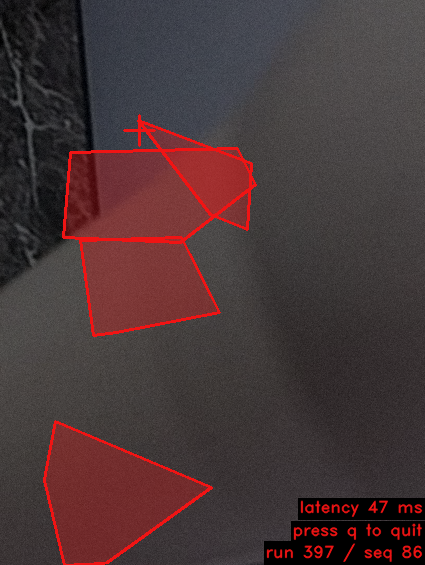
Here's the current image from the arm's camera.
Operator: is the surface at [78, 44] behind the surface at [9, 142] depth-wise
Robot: yes
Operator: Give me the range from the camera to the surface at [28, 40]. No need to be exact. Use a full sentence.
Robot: Judging by eye, the surface at [28, 40] is 30 inches from the camera.
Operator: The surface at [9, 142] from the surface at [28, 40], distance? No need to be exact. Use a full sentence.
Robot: Measured in 3D, the distance from the surface at [9, 142] to the surface at [28, 40] is 7 inches.
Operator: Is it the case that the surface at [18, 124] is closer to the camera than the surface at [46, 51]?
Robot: yes
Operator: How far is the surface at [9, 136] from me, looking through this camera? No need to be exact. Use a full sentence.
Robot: Along the camera's viewing axis, the surface at [9, 136] is 26 inches out.
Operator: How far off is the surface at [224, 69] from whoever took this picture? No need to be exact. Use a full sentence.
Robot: In camera coordinates, the surface at [224, 69] has a depth of 29 inches.
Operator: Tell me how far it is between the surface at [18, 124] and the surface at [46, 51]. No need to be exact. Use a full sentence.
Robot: The distance separating the surface at [18, 124] and the surface at [46, 51] is roughly 6 inches.
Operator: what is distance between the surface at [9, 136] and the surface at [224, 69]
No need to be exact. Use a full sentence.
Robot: The surface at [224, 69] lies at a distance from the surface at [9, 136] of about 9 inches.
